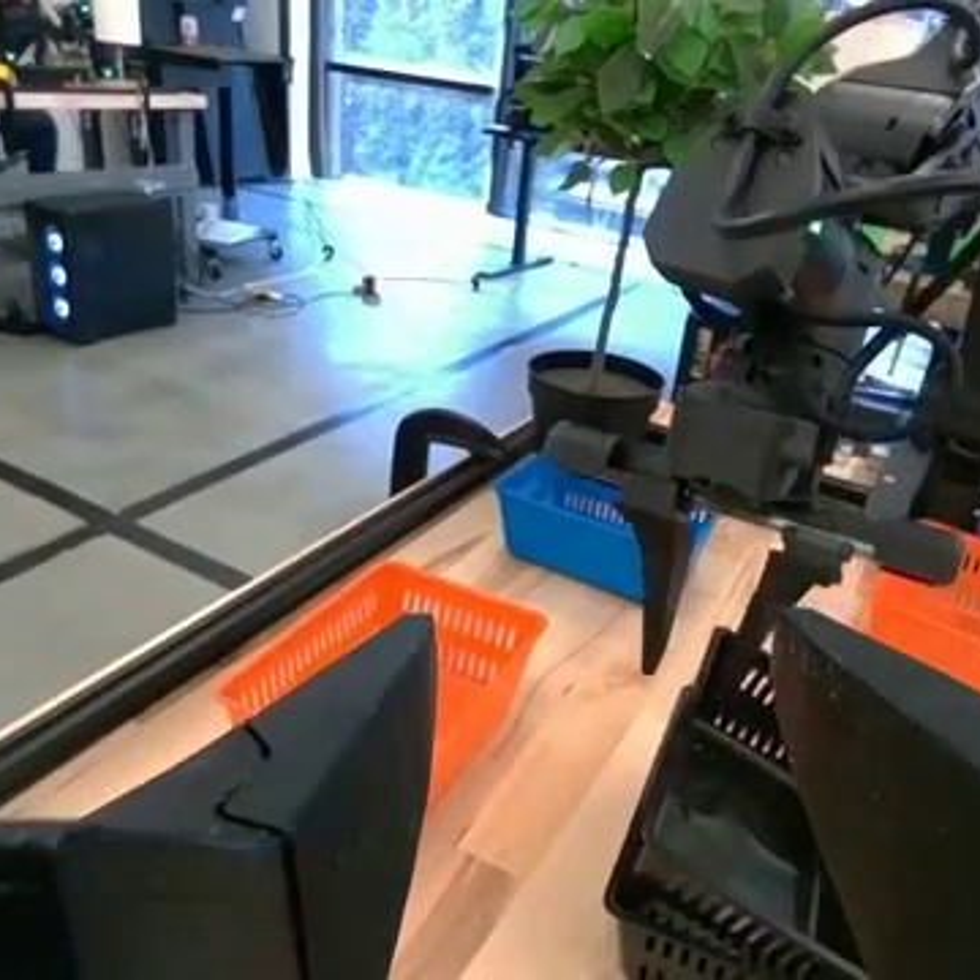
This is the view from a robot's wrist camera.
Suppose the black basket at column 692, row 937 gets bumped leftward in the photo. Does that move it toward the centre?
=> Yes.
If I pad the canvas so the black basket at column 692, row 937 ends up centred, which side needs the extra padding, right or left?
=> Right.
